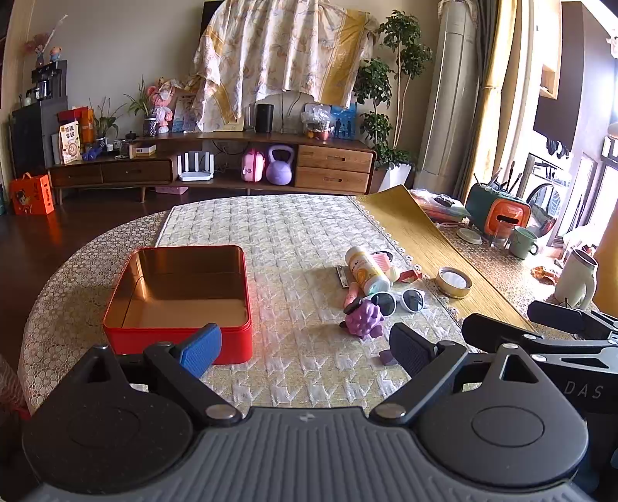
Of the spot at (333, 371) and the spot at (200, 68), which one is farther from the camera?
=> The spot at (200, 68)
Can you measure the spot at (200, 68) to the spot at (421, 141)? Roughly is fine.
=> Around 5 feet
What distance separates the spot at (421, 141) from the camera? Roughly is fine.
=> Around 6 feet
the spot at (194, 22) or the spot at (268, 319) nearer to camera
=> The spot at (268, 319)
